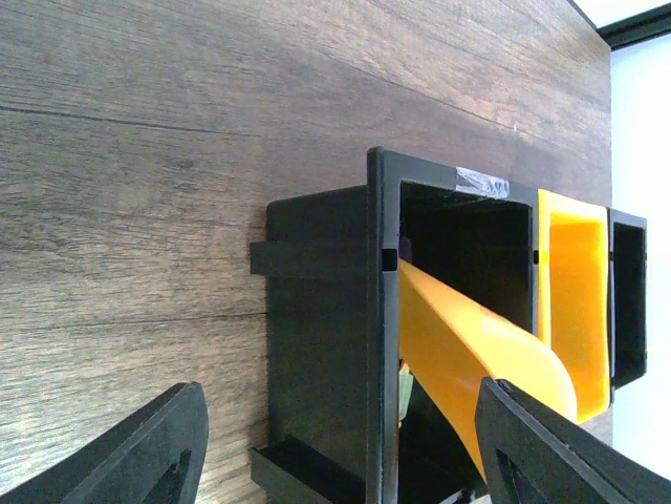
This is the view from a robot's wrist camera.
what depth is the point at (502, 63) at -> Approximately 13.7 in.
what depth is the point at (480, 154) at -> Approximately 12.7 in.
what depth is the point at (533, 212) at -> Approximately 7.8 in.
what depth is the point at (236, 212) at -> Approximately 7.0 in.
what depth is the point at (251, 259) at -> Approximately 7.2 in.
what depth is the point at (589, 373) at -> Approximately 10.5 in.
